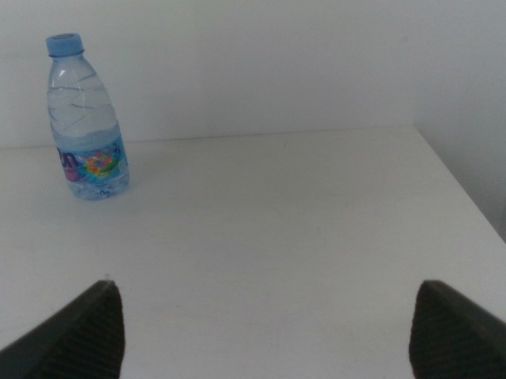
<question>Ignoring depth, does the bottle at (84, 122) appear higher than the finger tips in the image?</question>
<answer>yes</answer>
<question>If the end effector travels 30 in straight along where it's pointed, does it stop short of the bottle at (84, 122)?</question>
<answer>no</answer>
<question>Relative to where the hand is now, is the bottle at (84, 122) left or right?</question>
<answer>left</answer>
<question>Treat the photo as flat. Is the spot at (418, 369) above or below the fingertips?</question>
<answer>below</answer>
